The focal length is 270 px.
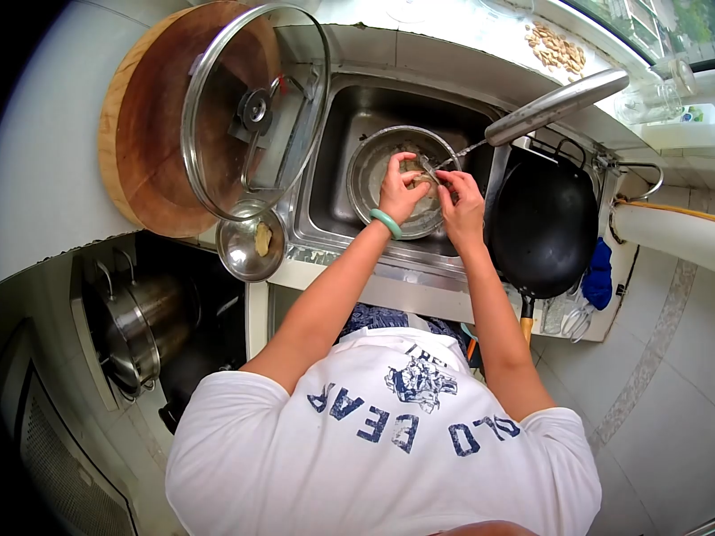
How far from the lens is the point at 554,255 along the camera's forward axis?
559 mm

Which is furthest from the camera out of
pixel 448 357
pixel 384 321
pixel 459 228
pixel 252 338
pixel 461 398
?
pixel 252 338

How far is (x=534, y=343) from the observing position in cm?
102.1

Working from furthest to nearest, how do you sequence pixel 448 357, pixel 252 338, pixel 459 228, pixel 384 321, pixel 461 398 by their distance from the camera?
pixel 252 338 → pixel 384 321 → pixel 459 228 → pixel 448 357 → pixel 461 398

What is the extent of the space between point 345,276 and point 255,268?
0.234 metres

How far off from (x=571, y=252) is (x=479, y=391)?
0.516 metres

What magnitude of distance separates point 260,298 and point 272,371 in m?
0.399

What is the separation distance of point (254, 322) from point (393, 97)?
2.175 ft

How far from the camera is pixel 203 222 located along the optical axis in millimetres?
412

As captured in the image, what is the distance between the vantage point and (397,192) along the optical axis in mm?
429

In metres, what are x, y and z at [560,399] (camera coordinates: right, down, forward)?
(0.692, 0.472, 0.679)

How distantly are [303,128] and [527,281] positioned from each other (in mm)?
610

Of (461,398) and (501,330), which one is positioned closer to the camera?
(461,398)

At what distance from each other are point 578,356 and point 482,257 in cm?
66.8

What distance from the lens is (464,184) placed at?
1.329 feet

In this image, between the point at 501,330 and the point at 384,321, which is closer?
the point at 501,330

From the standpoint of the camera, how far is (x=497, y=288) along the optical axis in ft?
1.266

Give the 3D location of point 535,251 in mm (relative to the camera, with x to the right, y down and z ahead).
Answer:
(432, -41, 568)

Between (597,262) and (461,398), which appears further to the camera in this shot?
(597,262)

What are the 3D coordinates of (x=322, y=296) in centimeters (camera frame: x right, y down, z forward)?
(-5.1, 4.1, 39.6)

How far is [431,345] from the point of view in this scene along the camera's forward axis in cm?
37.4

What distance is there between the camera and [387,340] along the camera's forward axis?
0.374 meters

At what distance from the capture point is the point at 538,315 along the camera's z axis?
579 mm
